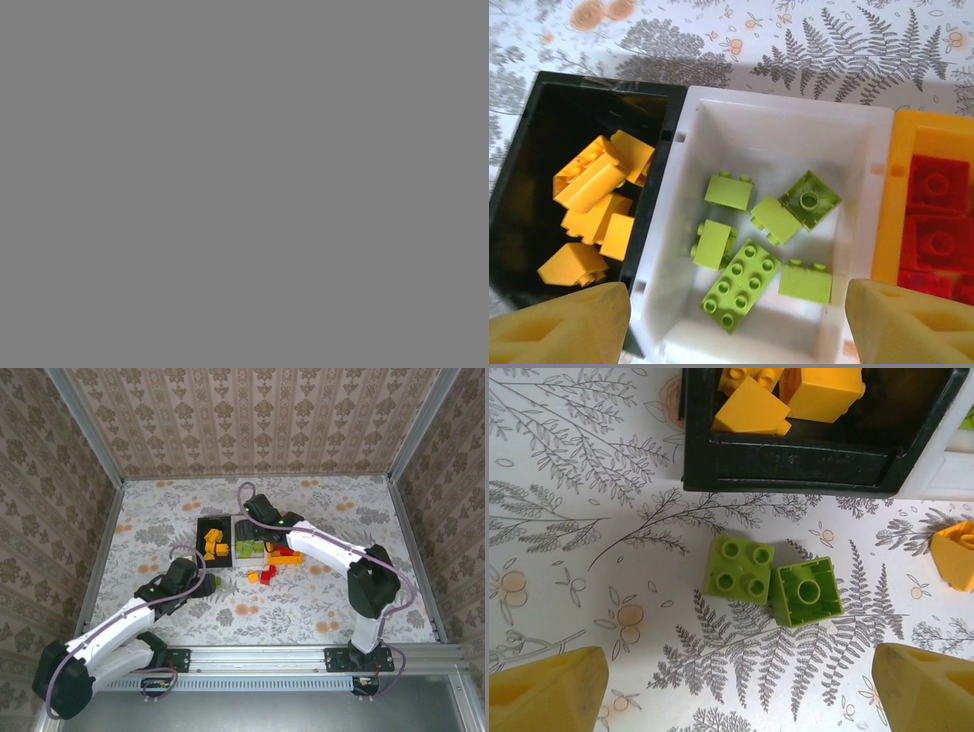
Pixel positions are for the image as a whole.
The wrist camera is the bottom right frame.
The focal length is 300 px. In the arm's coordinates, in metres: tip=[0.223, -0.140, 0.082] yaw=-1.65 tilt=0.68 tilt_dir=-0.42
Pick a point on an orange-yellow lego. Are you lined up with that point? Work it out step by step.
Orange-yellow lego: pixel (955, 554)
Spot straight below the gripper: (705, 636)
Error right in the picture ~ 0.158 m
Error up in the picture ~ 0.048 m
Picture right, in the arm's axes = (cos(yaw), sin(yaw)) = (cos(-1.65), sin(-1.65)) = (-0.079, -0.997)
Picture up, in the arm's axes = (-sin(yaw), cos(yaw)) = (0.997, -0.079)
Move = error right * picture right + error up * picture up = 0.158 * (-0.079, -0.997) + 0.048 * (0.997, -0.079) = (0.035, -0.161) m
Target = tip + move = (0.223, -0.140) + (0.035, -0.161) = (0.258, -0.301) m
Distance to move = sqrt(0.035**2 + (-0.161)**2) = 0.165 m
Lined up (within 0.02 m)? 0.165 >= 0.02, so no
